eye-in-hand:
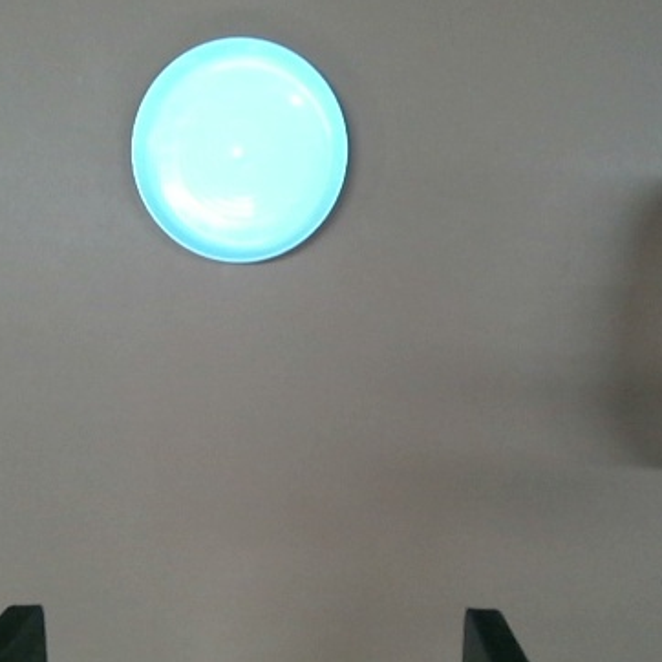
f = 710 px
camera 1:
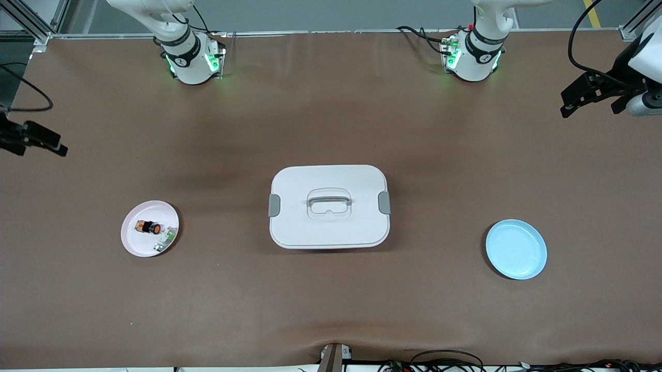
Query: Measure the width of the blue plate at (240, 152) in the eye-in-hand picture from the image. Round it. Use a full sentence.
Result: To fit around the blue plate at (240, 152) in the eye-in-hand picture, the fingers should spread 19 centimetres.
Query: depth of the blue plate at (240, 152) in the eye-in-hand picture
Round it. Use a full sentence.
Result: The blue plate at (240, 152) in the eye-in-hand picture appears at a camera distance of 62 centimetres.
